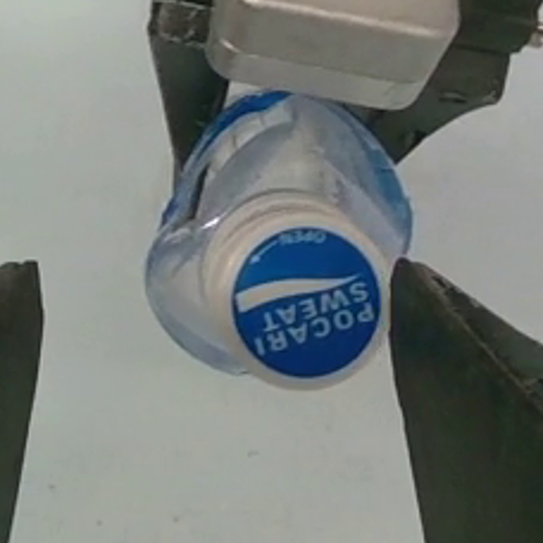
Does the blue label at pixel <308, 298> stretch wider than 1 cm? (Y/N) Y
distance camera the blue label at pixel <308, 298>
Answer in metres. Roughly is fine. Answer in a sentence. From the viewpoint of this photo, the blue label at pixel <308, 298> is 0.15 m away.
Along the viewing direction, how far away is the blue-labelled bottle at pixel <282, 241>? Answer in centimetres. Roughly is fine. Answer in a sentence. Seen from the camera, the blue-labelled bottle at pixel <282, 241> lies at a depth of 15 cm.
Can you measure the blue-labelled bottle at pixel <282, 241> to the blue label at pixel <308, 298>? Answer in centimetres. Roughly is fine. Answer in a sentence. Taking depth into account, the blue-labelled bottle at pixel <282, 241> and the blue label at pixel <308, 298> are 1 cm apart.
